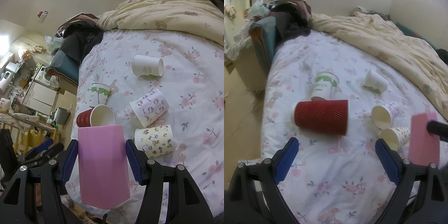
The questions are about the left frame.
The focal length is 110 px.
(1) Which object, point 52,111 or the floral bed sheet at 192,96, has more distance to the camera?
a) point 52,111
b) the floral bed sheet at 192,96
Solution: a
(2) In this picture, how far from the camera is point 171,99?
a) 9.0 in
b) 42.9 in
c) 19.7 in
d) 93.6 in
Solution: a
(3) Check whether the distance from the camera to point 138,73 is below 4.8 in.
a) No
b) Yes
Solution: a
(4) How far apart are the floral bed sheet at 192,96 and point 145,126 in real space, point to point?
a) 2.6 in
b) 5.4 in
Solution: b
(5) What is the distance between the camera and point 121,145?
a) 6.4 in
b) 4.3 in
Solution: b
